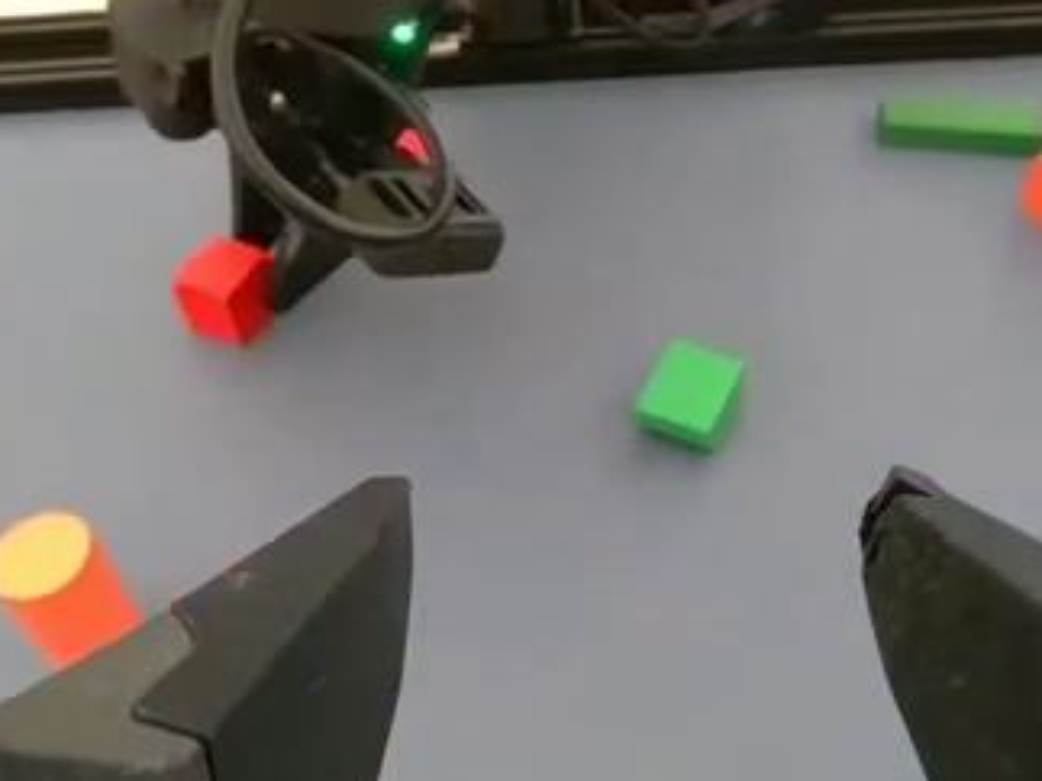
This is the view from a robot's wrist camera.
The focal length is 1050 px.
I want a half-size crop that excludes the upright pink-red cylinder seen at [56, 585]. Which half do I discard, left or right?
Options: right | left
left
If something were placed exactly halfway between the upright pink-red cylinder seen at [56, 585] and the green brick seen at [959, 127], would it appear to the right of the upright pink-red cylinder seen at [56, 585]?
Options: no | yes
yes
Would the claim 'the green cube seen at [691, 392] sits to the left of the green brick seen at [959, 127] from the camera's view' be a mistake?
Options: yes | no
no
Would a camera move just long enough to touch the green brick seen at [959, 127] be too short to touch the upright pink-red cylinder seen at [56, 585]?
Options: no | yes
no
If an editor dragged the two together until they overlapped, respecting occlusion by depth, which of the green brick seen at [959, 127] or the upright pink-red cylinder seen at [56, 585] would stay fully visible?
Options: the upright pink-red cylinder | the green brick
the upright pink-red cylinder
